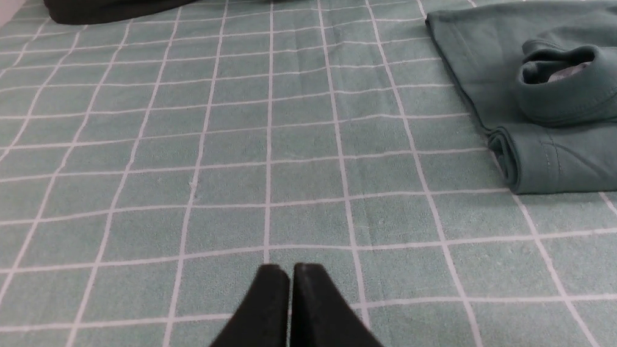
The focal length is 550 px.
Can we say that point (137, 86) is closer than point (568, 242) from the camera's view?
No

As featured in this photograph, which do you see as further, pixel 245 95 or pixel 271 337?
pixel 245 95

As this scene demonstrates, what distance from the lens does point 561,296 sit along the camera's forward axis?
0.273 metres

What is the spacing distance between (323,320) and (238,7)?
515mm

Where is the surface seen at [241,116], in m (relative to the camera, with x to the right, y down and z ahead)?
(-0.049, -0.042, 0.405)

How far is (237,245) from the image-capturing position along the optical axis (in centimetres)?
30.5

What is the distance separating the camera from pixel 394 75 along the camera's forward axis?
43.8 cm

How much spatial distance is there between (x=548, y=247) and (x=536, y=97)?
0.293ft

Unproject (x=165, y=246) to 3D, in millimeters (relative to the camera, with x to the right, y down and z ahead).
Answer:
(-81, 41, 308)

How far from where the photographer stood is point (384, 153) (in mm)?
363

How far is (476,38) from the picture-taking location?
465 millimetres

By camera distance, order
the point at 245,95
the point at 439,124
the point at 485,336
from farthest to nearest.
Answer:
the point at 245,95 → the point at 439,124 → the point at 485,336

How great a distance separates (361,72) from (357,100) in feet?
0.140

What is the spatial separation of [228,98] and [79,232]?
16.0cm

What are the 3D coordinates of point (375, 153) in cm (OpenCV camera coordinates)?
(4.4, -1.3, 36.3)

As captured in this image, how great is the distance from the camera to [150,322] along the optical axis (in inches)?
10.60

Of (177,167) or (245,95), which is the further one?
(245,95)

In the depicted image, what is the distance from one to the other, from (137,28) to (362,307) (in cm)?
39.1

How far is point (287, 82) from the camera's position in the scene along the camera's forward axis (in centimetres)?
44.1

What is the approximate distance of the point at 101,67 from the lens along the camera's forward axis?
480mm

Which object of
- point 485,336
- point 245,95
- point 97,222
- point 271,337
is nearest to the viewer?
point 271,337

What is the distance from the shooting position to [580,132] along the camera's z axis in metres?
0.324

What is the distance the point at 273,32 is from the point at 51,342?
342 mm
